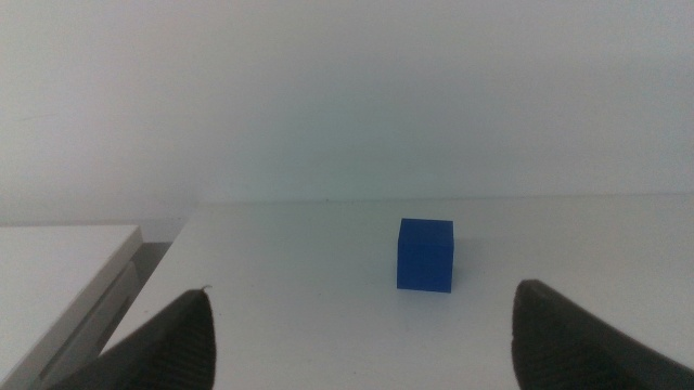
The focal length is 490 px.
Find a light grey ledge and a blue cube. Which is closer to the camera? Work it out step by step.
Light grey ledge: at (64, 271), depth ≈ 51.6 cm
Blue cube: at (425, 256), depth ≈ 44.8 cm
Depths: 44.8 < 51.6
Answer: blue cube
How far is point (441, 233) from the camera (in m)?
0.461
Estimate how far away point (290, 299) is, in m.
0.458
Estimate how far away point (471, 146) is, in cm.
61.0
